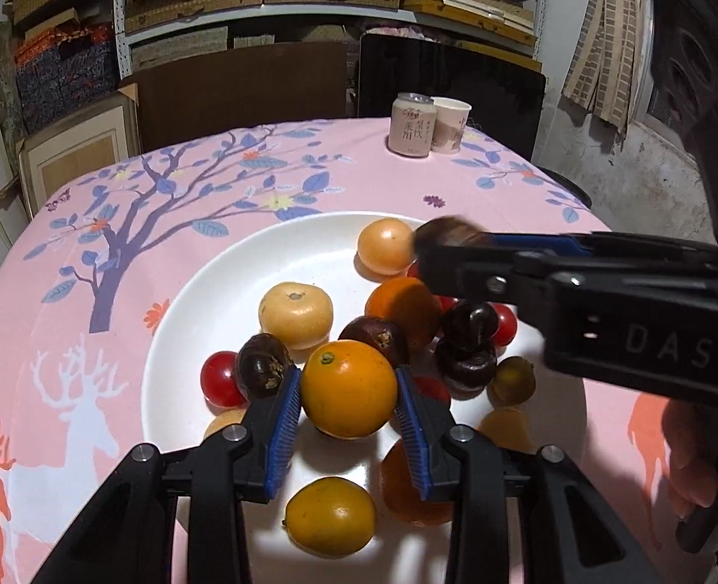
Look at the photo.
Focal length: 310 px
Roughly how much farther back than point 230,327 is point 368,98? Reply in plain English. 85.7 centimetres, approximately.
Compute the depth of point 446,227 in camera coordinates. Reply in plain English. That's 12.4 centimetres.
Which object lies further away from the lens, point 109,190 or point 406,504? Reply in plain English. That would be point 109,190.
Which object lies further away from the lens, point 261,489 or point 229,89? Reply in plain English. Point 229,89 is deeper.
